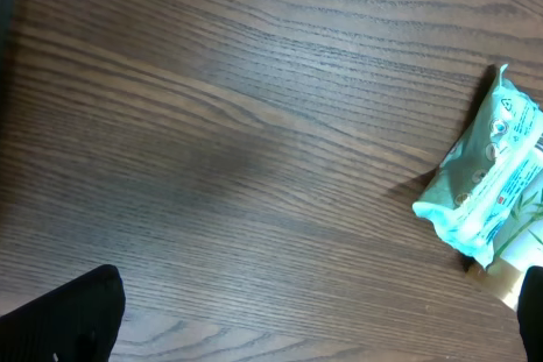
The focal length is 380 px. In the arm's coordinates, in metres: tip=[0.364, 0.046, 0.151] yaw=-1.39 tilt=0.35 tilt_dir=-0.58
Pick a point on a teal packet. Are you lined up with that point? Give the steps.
Teal packet: at (498, 156)
Going straight down, the gripper lands at: (254, 156)
Gap right in the picture ≈ 0.158 m
Gap up in the picture ≈ 0.000 m
Picture right, in the arm's axes = (cos(yaw), sin(yaw)) = (cos(-1.39), sin(-1.39)) = (0.180, -0.984)
Picture up, in the arm's axes = (-sin(yaw), cos(yaw)) = (0.984, 0.180)
Move = gap right × picture right + gap up × picture up = 0.158 × (0.180, -0.984) + 0.000 × (0.984, 0.180) = (0.028, -0.155) m
Target = tip + move = (0.364, 0.046) + (0.028, -0.155) = (0.392, -0.109) m
Length of the move = √(0.028² + (-0.155)²) = 0.158 m
Lined up (within 0.02 m)? 0.158 ≥ 0.02, so no
